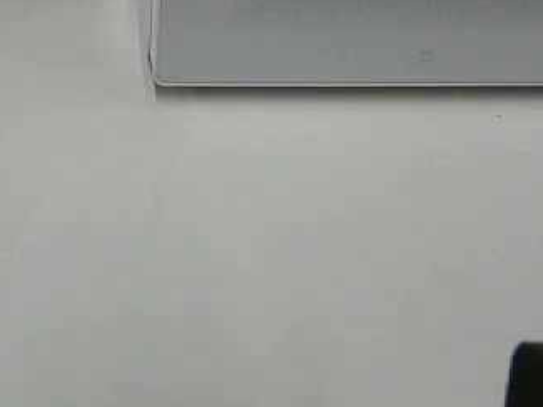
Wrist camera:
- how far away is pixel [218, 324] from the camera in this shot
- Approximately 17.1in
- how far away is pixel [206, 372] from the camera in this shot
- Approximately 16.2in
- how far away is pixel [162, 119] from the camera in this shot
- Approximately 21.2in
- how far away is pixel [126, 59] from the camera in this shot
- Approximately 22.7in
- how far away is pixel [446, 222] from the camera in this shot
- Approximately 19.8in
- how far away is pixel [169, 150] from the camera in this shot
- Approximately 20.4in
